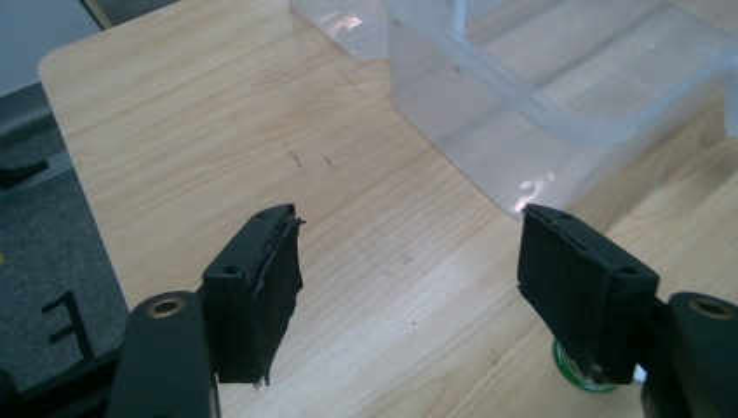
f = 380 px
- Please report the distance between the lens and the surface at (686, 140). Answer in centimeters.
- 29 centimeters.
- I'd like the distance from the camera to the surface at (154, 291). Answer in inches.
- 10 inches.
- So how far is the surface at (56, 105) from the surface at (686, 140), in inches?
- 21 inches.
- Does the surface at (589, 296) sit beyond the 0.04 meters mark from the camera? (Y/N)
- Y.
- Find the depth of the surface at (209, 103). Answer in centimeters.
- 34 centimeters.
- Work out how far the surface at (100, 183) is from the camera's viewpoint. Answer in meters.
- 0.30 meters.
